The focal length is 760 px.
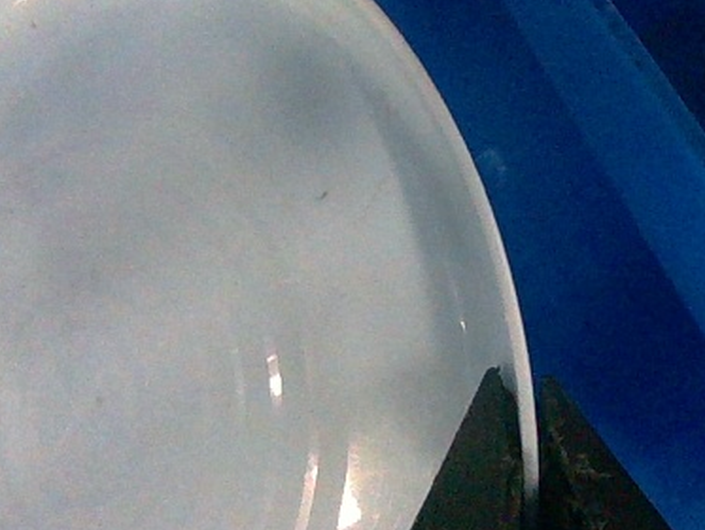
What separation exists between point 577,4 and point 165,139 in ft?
0.298

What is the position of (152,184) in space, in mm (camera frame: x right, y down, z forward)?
(-36, -15, 142)

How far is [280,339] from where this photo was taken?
0.126 meters

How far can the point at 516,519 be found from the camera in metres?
0.075

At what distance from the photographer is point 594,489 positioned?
0.075 metres

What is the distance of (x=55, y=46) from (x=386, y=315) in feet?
0.288

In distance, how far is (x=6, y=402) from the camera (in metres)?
0.155

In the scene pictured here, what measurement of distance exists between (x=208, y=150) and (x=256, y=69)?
1.7cm

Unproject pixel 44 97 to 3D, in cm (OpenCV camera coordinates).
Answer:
(-6.0, -3.3, 15.5)

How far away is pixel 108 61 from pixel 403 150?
2.77 inches

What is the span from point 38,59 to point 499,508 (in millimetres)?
127

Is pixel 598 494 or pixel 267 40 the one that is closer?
pixel 598 494

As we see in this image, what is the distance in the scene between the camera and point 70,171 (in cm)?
15.2

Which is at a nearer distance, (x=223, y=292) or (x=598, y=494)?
(x=598, y=494)

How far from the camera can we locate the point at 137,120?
14.4cm

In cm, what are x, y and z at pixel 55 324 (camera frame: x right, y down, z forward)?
(-5.5, 1.1, 15.1)

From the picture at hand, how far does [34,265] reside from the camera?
15.5cm

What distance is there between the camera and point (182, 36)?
0.445 ft

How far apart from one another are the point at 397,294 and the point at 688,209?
0.202 feet

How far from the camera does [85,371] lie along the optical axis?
0.145 meters

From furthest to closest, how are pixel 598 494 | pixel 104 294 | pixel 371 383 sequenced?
pixel 104 294 → pixel 371 383 → pixel 598 494

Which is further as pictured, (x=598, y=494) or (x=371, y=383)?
(x=371, y=383)

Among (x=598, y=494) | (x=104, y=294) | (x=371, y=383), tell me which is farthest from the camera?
(x=104, y=294)
